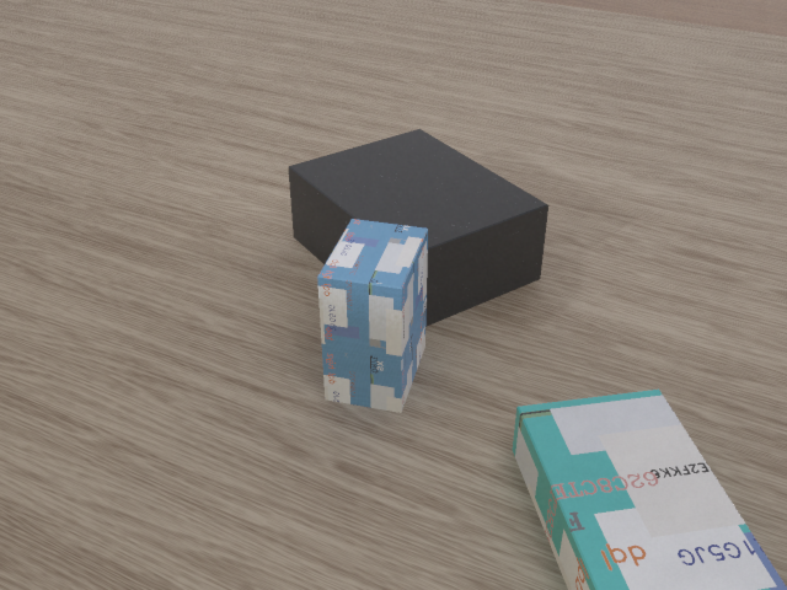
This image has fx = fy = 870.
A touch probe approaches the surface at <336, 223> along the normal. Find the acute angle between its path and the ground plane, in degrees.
0
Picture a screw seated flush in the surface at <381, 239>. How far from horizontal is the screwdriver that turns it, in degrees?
90
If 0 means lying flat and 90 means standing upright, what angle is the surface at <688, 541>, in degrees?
0
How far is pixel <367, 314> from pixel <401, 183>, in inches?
6
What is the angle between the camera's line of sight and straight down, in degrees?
55
